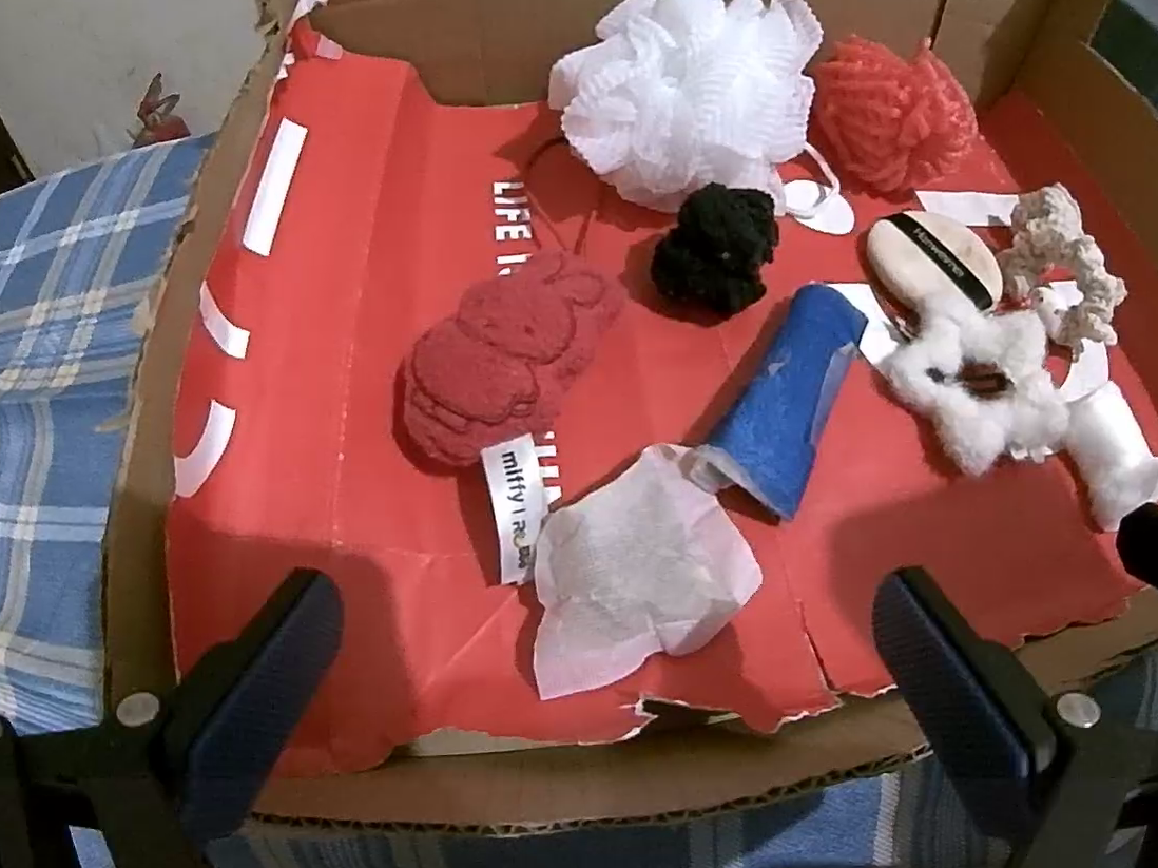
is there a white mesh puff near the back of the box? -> Yes, a big white mesh puff sits at the back of the box.
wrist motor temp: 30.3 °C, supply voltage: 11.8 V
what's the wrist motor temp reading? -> 30.3 °C
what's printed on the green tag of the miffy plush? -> The tag is white, not green, and the readable part says "miffy".
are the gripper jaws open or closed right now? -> The jaws are open, with a wide gap between them.
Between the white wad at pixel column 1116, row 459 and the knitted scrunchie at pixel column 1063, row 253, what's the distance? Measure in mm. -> 81 millimetres.
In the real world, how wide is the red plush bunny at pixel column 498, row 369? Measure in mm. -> 39 millimetres.
